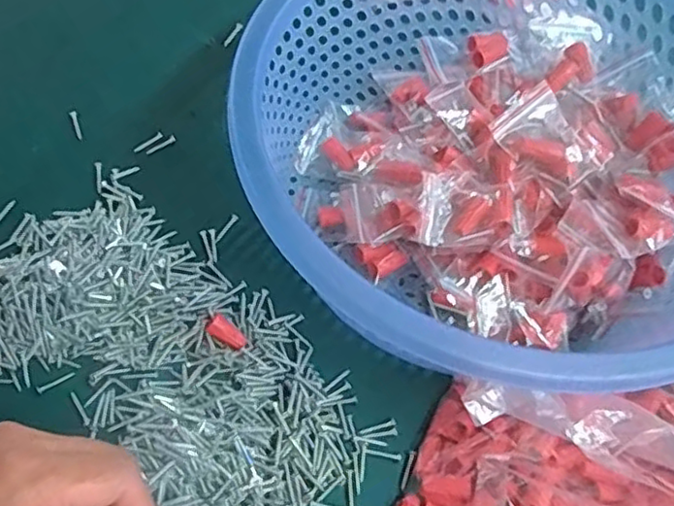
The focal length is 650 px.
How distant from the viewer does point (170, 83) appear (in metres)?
0.45

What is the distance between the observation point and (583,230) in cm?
38.0

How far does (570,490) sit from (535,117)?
20.0cm

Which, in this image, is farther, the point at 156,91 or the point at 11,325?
the point at 156,91

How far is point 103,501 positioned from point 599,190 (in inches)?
12.12

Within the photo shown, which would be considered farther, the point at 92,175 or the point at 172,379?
the point at 92,175

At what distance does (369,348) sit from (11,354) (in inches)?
7.71

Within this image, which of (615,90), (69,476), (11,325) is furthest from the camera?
(615,90)

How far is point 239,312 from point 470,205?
138mm

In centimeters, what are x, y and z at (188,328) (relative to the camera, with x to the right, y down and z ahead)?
(-8.3, 4.2, 35.3)

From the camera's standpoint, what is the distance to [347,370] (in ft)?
1.17

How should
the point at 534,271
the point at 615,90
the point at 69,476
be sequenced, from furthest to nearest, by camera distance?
the point at 615,90
the point at 534,271
the point at 69,476

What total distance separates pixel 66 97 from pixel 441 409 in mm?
316

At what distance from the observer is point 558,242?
377mm

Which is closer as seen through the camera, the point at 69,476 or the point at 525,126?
the point at 69,476

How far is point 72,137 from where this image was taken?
413mm

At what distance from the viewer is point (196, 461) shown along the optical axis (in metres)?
0.31

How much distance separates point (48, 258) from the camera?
0.35 m

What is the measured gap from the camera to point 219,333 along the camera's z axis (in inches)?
13.66

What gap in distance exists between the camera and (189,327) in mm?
353

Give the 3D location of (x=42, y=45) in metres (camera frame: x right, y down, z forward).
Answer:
(-0.213, -0.150, 0.458)

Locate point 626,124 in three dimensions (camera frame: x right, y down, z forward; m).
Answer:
(0.164, -0.073, 0.407)

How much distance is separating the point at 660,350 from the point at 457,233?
0.382ft
